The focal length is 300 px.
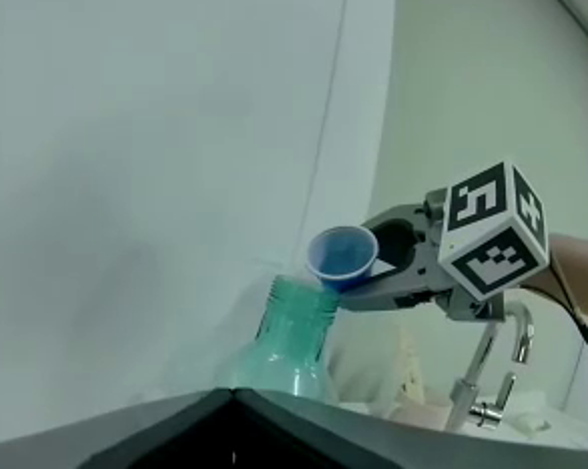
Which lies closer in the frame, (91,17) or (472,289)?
(472,289)

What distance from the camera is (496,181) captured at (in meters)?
0.220

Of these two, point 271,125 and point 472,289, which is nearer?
point 472,289

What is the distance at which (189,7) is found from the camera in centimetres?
35.5

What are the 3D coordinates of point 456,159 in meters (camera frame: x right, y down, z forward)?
(0.406, -0.184, 0.726)

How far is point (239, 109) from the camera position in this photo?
38.0 centimetres

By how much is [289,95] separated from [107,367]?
44.8cm

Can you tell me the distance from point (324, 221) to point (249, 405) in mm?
344

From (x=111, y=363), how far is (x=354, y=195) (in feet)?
1.335

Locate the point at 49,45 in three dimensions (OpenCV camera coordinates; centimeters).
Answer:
(-32.0, -26.9, 29.0)

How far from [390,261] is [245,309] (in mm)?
190

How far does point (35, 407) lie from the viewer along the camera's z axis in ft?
0.950

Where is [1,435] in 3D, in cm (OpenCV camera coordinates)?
(-42.1, 30.9, 26.6)

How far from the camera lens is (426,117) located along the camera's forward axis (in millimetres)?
694

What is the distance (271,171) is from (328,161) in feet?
0.270

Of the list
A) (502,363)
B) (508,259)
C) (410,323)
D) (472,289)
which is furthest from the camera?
(502,363)

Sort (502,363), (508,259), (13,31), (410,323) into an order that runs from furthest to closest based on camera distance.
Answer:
1. (502,363)
2. (410,323)
3. (13,31)
4. (508,259)

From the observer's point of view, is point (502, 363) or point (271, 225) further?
point (502, 363)

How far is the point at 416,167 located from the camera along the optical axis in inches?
26.68

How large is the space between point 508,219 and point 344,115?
293 millimetres

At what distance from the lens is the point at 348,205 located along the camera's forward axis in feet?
1.419

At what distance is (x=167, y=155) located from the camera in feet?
1.151

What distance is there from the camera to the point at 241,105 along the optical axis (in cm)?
38.1
